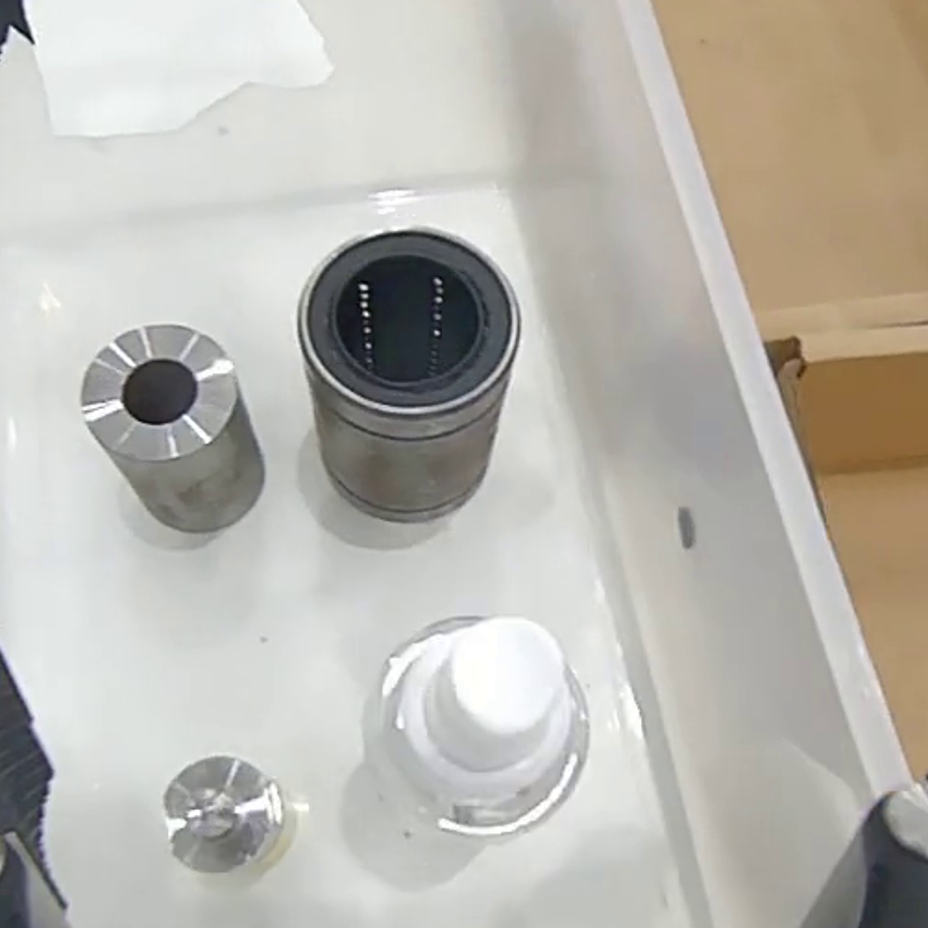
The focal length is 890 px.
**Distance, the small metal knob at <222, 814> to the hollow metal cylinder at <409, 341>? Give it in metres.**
0.129 metres

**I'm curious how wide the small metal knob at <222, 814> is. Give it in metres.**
0.026 metres

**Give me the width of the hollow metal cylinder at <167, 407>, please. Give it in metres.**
0.035 metres

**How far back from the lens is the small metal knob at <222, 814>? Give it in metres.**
0.190 metres

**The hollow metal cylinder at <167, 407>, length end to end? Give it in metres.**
0.056 metres

